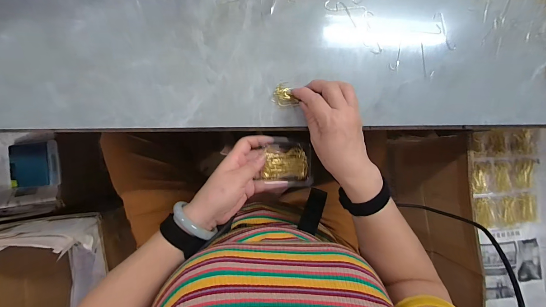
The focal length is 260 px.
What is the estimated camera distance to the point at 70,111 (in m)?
0.331

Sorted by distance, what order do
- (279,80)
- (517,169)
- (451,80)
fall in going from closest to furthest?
(279,80)
(451,80)
(517,169)

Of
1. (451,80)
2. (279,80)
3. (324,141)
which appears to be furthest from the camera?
(451,80)

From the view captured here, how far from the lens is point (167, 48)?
0.344 m

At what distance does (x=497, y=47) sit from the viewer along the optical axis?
0.426 metres

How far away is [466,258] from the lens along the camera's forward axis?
555 mm

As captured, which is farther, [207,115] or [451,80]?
[451,80]

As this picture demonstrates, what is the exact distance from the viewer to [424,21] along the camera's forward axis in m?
0.405

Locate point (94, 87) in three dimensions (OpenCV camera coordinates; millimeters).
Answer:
(-234, -87, 339)

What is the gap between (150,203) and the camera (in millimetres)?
563

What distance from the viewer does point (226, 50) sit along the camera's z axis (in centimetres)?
35.7

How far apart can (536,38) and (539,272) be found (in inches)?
23.52

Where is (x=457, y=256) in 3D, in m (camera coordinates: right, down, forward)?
(0.415, 0.232, 0.582)

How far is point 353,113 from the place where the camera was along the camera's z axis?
331 millimetres

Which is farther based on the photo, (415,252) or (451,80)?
(451,80)

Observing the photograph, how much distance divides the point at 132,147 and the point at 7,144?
14.69 inches

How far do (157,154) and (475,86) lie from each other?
608 millimetres

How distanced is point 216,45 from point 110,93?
6.06 inches

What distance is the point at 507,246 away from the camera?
0.640 m

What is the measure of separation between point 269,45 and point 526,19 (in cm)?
44.3

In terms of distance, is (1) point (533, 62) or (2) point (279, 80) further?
(1) point (533, 62)

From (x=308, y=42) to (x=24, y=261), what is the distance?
1000 mm

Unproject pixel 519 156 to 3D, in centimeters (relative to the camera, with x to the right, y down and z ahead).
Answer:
(61.5, 0.7, 64.7)
